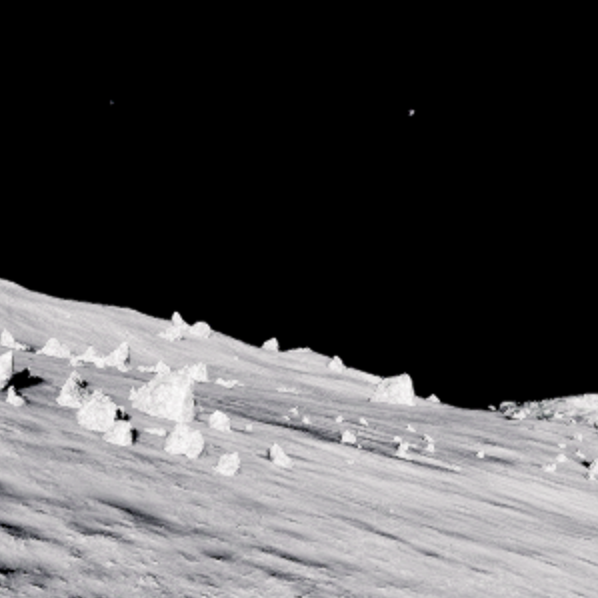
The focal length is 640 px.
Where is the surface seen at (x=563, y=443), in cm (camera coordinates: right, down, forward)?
(1095, 625, 3024)

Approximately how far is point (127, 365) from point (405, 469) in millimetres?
19195

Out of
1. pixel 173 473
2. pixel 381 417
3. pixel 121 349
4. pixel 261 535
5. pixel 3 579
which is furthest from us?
pixel 121 349

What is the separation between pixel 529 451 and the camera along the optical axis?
26522mm

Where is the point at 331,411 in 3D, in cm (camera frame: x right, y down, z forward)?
(105, 457, 2651)

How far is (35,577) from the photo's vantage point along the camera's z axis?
5468mm

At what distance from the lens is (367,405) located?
32.5m

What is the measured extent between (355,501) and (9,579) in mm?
8058

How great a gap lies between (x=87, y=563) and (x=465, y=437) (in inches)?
876

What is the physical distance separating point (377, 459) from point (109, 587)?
12.6 meters

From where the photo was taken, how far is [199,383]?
28801mm

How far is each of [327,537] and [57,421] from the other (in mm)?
5828

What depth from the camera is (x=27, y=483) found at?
7.98 meters

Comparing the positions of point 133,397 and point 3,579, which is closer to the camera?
point 3,579

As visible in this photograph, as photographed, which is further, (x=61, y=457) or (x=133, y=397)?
(x=133, y=397)

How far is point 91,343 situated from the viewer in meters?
73.7

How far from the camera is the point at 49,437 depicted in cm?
1077

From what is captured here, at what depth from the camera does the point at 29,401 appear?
1343 cm

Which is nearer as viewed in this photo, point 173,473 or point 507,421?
point 173,473

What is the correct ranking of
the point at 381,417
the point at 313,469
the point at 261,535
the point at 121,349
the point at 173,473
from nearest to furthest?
1. the point at 261,535
2. the point at 173,473
3. the point at 313,469
4. the point at 381,417
5. the point at 121,349

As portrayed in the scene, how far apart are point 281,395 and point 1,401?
59.8ft

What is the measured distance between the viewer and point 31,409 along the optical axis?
41.4 feet

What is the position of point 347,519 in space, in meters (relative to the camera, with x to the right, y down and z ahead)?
(0.68, 3.65, 10.93)
